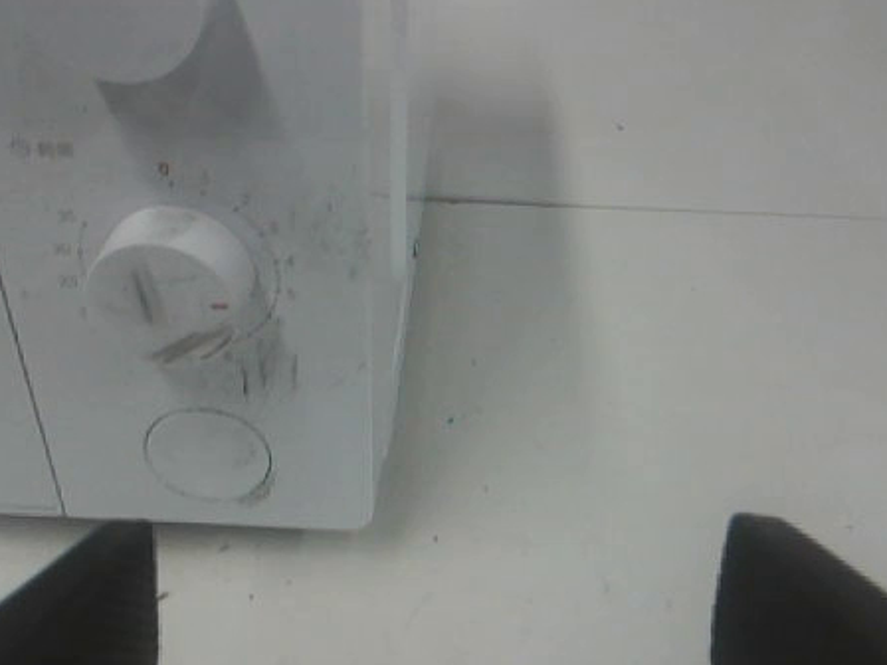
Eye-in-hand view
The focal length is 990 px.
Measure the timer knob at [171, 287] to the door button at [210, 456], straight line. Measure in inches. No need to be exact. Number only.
3

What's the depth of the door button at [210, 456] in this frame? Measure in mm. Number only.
281

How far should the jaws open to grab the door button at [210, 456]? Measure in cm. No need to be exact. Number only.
4

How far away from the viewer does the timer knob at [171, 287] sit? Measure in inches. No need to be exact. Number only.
9

